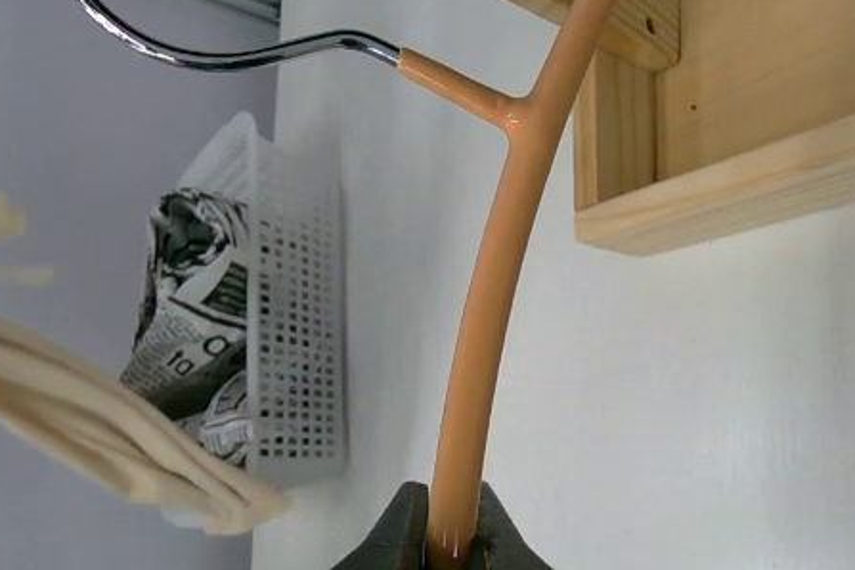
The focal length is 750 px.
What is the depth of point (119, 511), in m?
0.835
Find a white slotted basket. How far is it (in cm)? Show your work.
Position in the image: (289, 192)
Edge pixels: (242, 113), (329, 475)
Size in pixels = √((329 − 242)² + (475 − 113)²) = 372 px
Actual size ≈ 31.8 cm
Depth = focal length × actual size / size in pixels = 750 × 31.8 / 372 = 64.1 cm
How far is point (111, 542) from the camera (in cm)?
83.0
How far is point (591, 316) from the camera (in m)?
0.434
